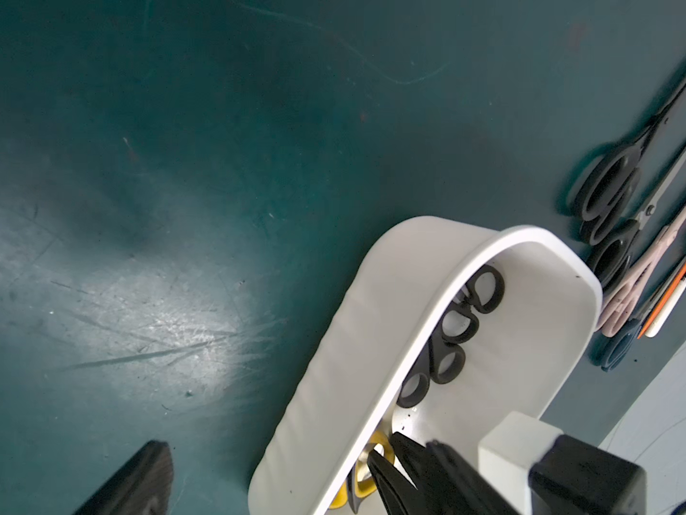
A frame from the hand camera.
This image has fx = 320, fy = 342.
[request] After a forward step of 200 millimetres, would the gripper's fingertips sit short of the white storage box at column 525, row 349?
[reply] No
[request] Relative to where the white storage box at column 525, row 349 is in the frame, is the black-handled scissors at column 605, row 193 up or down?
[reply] Up
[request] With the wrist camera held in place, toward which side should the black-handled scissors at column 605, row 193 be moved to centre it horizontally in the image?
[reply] Left
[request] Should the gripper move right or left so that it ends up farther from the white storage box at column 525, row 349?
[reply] Left
